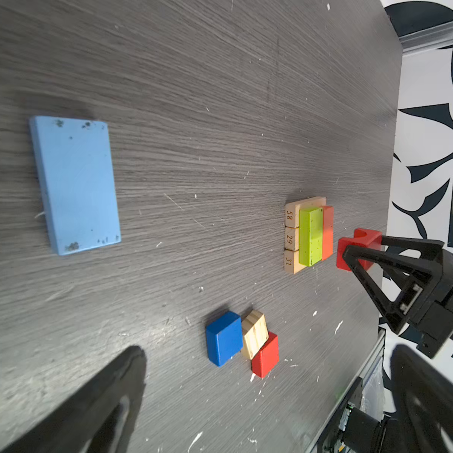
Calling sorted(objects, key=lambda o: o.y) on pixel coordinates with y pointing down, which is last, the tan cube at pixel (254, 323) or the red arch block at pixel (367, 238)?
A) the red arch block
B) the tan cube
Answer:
B) the tan cube
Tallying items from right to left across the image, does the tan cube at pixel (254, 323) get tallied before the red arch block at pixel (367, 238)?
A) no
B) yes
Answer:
A) no
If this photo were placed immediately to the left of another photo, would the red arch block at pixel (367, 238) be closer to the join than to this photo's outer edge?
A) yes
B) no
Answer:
A) yes
